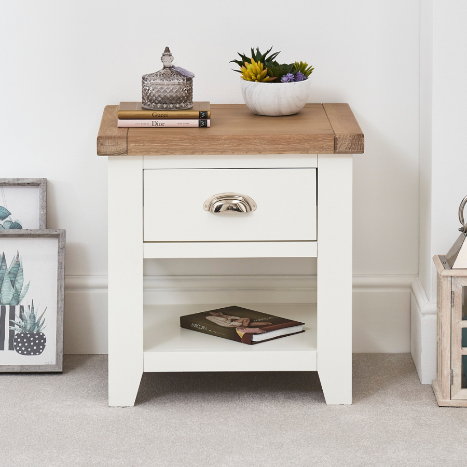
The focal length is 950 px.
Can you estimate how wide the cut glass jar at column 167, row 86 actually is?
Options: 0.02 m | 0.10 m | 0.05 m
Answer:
0.10 m
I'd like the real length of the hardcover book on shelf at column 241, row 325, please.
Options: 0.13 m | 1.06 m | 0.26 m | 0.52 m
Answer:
0.26 m
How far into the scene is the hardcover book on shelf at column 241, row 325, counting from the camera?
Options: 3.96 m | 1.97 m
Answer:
1.97 m
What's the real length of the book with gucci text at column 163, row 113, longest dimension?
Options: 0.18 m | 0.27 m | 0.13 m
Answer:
0.18 m
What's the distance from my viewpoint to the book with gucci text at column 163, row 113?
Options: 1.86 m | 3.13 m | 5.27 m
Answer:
1.86 m
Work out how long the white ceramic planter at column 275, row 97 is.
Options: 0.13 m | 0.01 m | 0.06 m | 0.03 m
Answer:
0.13 m
